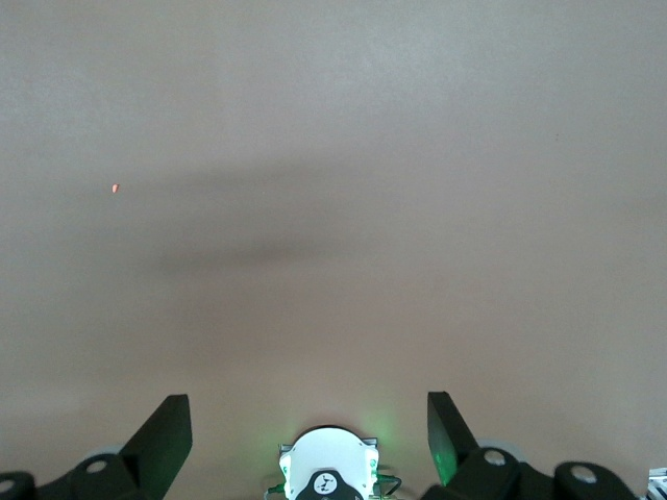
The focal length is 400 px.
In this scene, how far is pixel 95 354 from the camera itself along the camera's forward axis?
694 mm

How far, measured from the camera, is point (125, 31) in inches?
20.70

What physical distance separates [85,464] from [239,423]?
707 millimetres

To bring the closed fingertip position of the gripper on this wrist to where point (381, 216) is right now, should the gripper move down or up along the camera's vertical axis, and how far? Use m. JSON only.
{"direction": "up", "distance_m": 0.114}

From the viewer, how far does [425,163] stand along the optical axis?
58.7 cm

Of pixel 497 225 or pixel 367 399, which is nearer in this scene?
pixel 497 225

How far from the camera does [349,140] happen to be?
1.888ft

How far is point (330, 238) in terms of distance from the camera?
0.625 meters

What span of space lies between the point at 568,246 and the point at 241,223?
0.513 meters

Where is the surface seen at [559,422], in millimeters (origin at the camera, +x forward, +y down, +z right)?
(752, 322, 420)

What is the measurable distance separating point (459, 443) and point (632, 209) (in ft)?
2.176

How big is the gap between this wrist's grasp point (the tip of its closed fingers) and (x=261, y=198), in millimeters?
472

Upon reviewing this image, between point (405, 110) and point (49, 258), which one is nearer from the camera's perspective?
point (405, 110)

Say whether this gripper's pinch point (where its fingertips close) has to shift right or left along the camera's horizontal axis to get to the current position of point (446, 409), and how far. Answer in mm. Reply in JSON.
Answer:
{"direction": "right", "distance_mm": 47}

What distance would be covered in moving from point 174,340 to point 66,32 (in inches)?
18.65

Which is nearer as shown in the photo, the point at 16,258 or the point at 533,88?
the point at 533,88

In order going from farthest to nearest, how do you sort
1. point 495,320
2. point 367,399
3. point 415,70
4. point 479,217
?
point 367,399
point 495,320
point 479,217
point 415,70

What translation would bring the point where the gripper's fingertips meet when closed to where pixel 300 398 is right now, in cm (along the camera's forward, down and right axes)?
(56.5, 20.6, -5.3)

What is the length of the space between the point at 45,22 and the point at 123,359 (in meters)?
0.519

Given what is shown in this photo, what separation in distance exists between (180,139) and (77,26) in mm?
185

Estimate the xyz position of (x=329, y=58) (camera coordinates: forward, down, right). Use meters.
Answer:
(0.539, -0.259, -0.008)

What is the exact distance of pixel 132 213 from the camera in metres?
0.609

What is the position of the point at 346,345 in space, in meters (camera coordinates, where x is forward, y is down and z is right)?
(0.691, 0.160, 0.018)

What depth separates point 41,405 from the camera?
73.0 centimetres

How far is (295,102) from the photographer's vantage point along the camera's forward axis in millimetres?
558

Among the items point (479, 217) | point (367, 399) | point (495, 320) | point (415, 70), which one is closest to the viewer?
point (415, 70)

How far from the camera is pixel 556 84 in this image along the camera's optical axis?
552 millimetres
